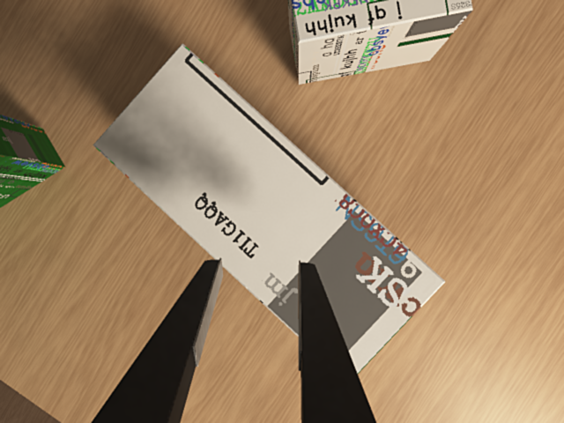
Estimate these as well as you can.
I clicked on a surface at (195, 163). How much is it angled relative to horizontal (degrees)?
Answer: 0°
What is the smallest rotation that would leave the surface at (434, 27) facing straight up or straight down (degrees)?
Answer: 90°
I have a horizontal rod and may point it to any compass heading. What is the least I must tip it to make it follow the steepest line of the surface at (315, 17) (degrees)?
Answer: 0°
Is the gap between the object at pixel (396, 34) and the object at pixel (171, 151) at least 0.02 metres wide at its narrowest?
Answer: Yes
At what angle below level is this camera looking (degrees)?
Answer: 87°
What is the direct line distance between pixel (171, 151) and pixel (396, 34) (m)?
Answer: 0.12 metres
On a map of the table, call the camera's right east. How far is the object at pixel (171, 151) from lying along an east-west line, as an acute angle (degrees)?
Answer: 42°
